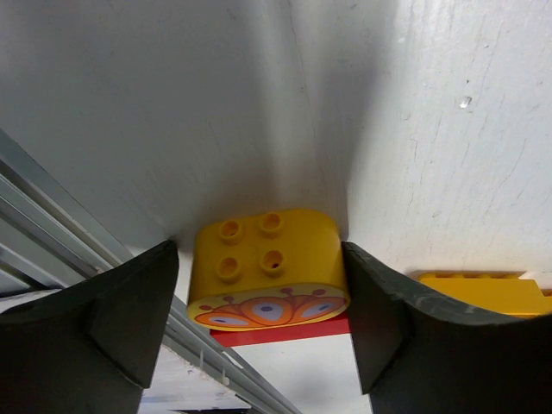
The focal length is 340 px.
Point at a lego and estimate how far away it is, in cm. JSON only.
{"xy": [267, 271], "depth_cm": 11.1}
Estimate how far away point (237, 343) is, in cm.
15.7
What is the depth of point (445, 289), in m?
0.169
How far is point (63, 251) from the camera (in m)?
0.171
